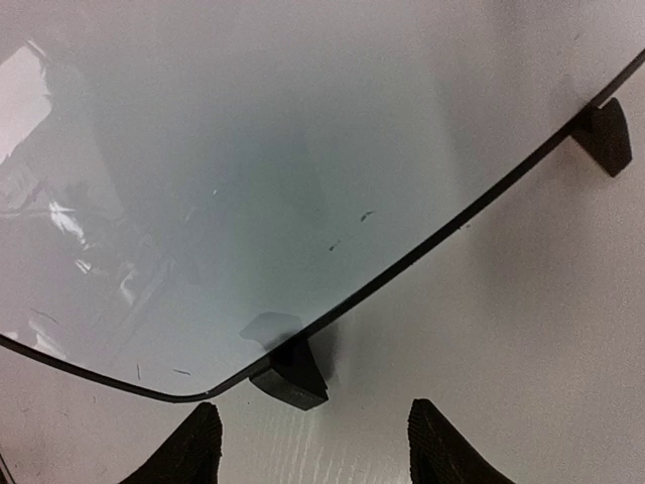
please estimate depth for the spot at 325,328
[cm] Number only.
15.0

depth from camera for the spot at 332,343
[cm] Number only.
14.7

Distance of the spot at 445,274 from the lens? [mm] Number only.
131

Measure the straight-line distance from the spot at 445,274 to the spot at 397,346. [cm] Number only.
3.5

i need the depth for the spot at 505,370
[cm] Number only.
11.2

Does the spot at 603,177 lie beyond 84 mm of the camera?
yes

